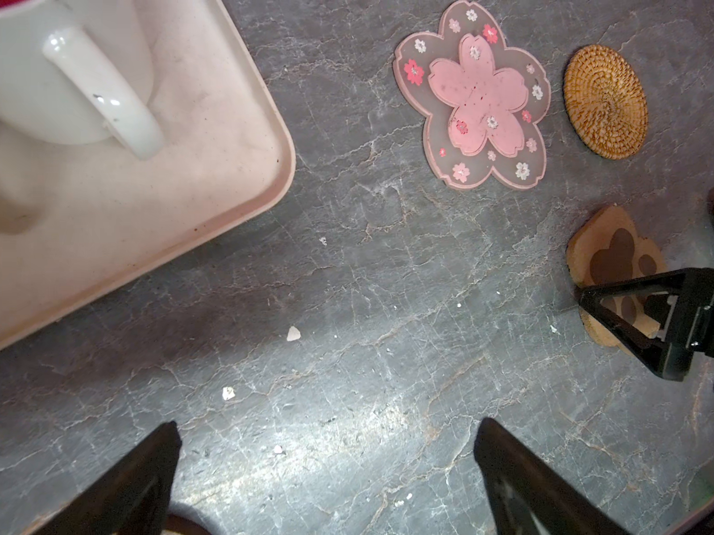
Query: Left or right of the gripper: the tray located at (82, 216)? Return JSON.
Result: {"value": "left"}
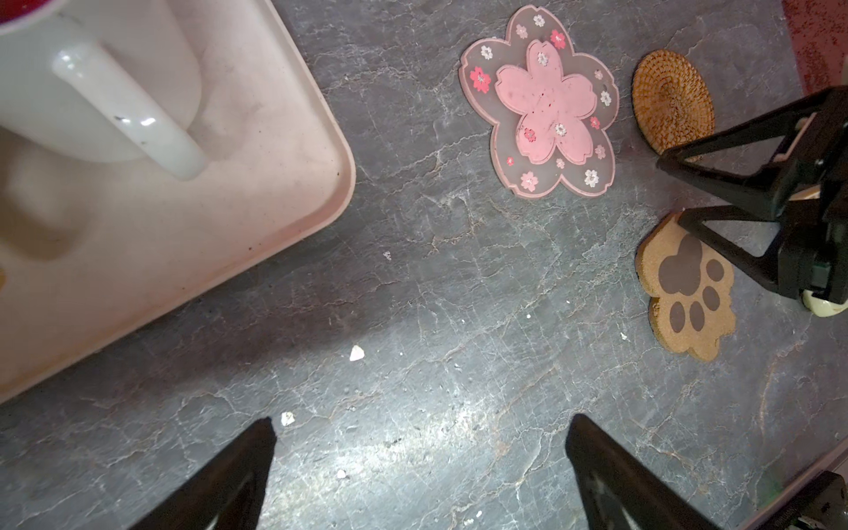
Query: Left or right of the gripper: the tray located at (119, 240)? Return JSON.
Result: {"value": "left"}
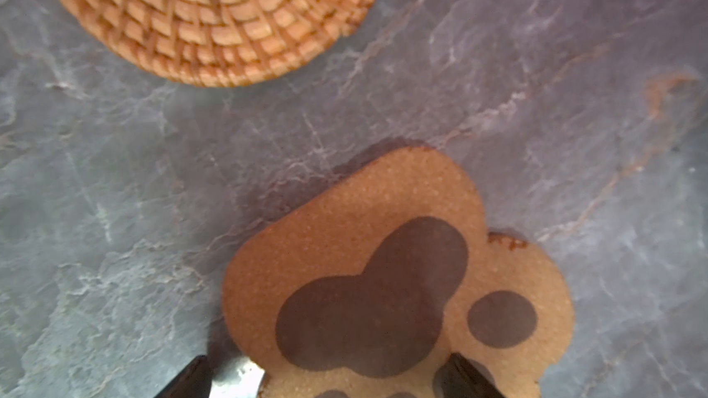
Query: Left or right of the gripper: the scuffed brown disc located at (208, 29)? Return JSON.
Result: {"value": "left"}
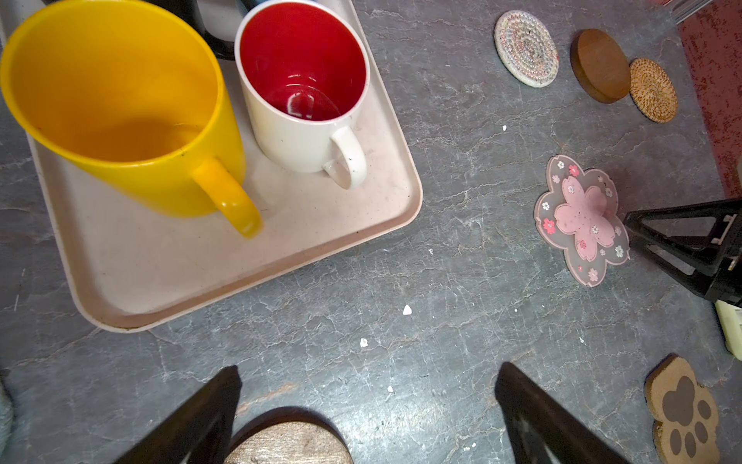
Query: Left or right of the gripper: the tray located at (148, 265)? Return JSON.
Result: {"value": "left"}
